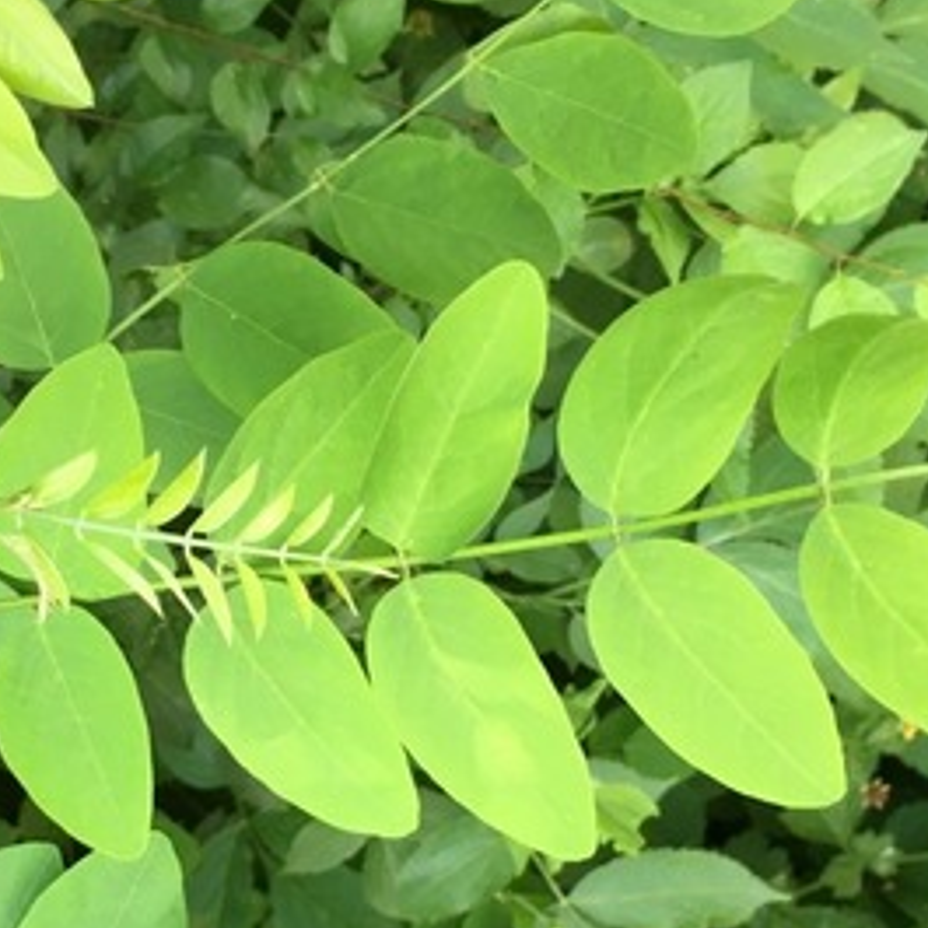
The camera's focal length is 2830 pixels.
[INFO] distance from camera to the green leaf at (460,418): 366mm
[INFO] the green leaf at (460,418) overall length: 40mm
